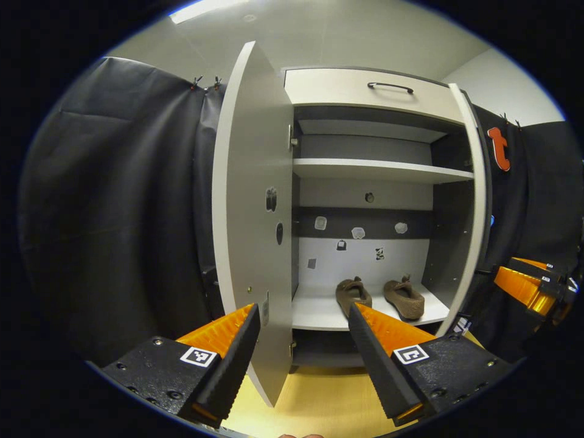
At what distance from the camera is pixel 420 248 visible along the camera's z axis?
0.599 meters

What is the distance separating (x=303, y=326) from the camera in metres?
0.420

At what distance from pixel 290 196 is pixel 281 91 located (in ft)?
0.800

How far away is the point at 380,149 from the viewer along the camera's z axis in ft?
1.947

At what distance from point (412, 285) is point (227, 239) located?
724mm

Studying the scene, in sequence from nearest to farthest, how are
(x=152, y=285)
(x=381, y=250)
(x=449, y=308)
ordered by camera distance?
(x=449, y=308), (x=152, y=285), (x=381, y=250)

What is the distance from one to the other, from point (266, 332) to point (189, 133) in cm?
86.7

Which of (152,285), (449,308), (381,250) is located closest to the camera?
(449,308)

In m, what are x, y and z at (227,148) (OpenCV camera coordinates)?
(-0.055, -0.067, 0.148)

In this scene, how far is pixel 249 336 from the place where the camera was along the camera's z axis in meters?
0.105

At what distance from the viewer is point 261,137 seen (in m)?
0.219

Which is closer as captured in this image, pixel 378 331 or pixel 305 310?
pixel 378 331

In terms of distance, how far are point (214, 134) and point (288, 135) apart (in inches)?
22.41

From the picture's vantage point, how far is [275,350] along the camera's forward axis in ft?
0.930

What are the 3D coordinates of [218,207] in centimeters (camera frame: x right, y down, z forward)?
(-6.1, -1.1, 15.3)

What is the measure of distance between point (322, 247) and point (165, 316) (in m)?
0.651

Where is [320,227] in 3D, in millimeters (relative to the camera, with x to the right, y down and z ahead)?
(98, 35, 671)

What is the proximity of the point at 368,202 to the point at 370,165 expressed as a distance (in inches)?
10.78

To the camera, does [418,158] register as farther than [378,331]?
Yes

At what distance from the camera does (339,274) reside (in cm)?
67.5

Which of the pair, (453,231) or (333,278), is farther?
(333,278)

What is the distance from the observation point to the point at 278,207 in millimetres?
312

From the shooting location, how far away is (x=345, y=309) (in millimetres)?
457
